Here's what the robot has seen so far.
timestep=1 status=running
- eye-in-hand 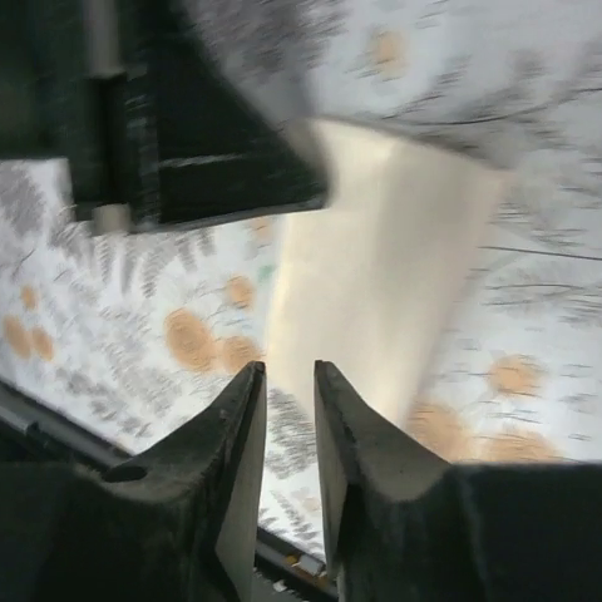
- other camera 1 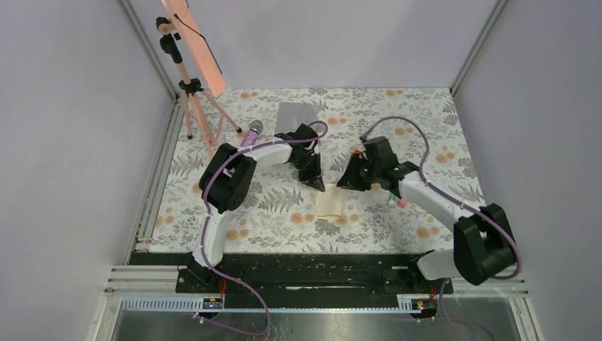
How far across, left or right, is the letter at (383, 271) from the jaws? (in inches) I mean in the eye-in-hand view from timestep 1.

1.5 inches to the right

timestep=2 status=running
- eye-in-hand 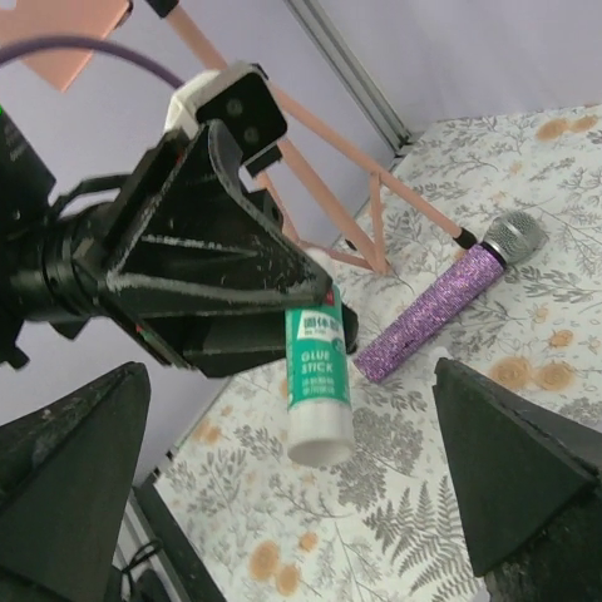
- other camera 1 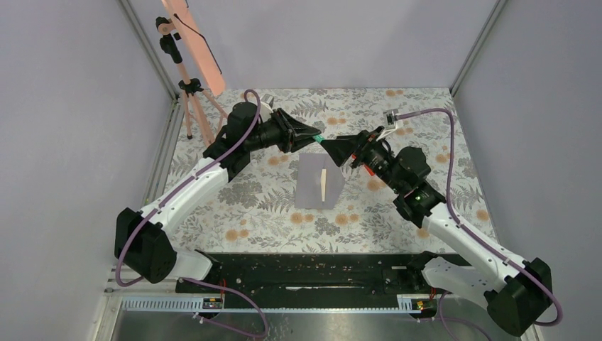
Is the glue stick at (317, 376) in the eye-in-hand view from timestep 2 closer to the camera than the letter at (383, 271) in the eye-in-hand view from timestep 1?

yes

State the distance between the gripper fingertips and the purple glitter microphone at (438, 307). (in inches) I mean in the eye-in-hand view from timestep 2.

around 17.4 inches

